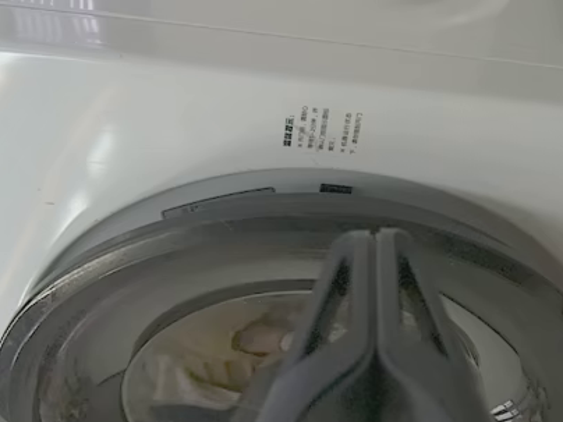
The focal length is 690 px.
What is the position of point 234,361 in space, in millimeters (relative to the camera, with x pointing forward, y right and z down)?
(606, -39, 127)

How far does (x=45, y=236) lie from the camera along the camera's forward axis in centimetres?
50.2

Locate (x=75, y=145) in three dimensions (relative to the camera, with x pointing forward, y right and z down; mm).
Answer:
(452, -131, -43)

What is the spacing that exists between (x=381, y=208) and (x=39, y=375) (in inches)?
11.24

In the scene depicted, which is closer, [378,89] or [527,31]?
[378,89]

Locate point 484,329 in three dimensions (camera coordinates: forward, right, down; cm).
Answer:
(47.2, 13.9, 8.2)

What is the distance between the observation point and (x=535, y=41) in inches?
18.59

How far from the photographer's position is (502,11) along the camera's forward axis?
51.0 centimetres

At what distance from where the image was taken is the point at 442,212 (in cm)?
43.4

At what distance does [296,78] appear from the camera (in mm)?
411

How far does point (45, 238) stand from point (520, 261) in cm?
32.5

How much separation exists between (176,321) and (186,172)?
136mm

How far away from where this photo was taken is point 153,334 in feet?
1.80

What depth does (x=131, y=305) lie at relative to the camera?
507mm

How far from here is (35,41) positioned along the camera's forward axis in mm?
421

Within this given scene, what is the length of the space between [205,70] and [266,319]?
0.24m

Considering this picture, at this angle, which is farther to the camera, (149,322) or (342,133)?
(149,322)

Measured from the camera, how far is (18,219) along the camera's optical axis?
49.6 centimetres

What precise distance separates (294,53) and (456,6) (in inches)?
6.27

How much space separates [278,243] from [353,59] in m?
0.13
